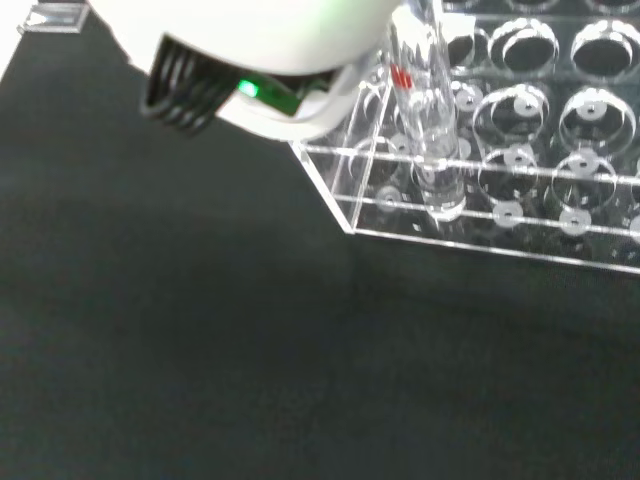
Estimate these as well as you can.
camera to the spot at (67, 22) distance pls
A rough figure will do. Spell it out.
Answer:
thirty-six centimetres
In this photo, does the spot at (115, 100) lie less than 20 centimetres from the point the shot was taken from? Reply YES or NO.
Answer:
NO
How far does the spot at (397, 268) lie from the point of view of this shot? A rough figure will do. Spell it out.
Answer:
twenty-five centimetres
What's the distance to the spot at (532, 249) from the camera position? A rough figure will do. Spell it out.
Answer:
twenty-three centimetres
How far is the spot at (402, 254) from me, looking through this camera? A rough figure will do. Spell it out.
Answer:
twenty-five centimetres
